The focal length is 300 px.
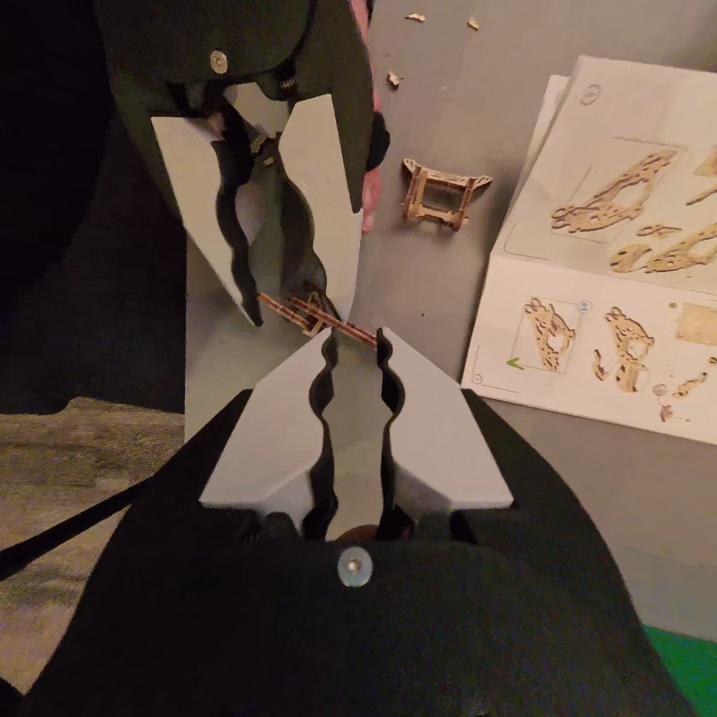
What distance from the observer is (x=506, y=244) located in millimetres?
180

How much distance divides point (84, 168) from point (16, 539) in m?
1.439

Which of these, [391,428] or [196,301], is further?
[196,301]

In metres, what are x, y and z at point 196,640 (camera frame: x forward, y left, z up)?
(0.041, 0.022, -0.039)

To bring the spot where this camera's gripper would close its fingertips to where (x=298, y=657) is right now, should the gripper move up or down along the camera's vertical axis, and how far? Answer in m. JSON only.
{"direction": "down", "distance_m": 0.055}

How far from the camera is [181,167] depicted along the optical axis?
12.9 centimetres

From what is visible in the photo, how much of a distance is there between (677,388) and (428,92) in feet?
0.786

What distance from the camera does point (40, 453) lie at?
3.283ft

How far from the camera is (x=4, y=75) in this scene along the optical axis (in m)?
0.171

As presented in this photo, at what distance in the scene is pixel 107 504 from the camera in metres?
0.503

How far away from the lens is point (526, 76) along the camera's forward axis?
189 mm

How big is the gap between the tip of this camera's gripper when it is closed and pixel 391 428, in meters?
0.080

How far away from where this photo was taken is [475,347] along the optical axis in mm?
190

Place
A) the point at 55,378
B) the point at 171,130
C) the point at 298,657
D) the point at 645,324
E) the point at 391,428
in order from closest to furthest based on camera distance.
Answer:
the point at 298,657, the point at 391,428, the point at 171,130, the point at 645,324, the point at 55,378

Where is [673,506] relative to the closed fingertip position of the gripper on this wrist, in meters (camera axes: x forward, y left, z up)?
(0.031, -0.192, -0.105)

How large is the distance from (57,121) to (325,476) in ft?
0.981

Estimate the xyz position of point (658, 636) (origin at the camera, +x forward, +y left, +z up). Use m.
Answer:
(0.181, -0.180, -0.167)

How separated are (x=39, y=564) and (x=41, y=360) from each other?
50.16 inches

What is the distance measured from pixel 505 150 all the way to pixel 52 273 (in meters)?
0.349

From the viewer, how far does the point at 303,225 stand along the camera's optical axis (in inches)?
8.10

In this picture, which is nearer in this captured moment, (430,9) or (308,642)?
(308,642)

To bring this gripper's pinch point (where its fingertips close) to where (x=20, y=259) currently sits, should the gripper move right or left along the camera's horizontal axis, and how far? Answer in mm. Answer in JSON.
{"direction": "left", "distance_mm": 249}

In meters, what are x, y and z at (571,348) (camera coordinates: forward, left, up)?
(0.184, -0.130, 0.006)

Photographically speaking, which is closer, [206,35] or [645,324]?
[206,35]

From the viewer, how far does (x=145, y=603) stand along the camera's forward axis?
0.048m

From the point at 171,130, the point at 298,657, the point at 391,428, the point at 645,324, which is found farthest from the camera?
the point at 645,324

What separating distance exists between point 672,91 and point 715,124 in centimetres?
2.5
